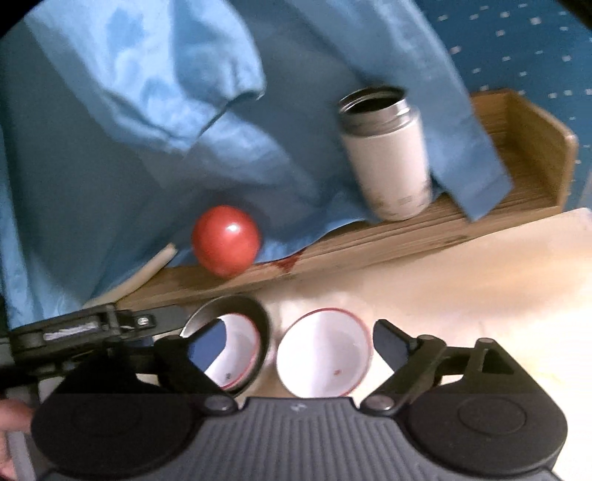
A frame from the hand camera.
> Hey, how wide's the red tomato near (225,238)?
Roughly 6.8 cm.
> How far does the camera sit from the wooden board near (447,224)?
Roughly 21.7 cm from the viewpoint.
> Not the pixel distance, the real one: how far is the wooden board near (447,224) from the red tomato near (225,238)?
Best guess: 20.2 cm.
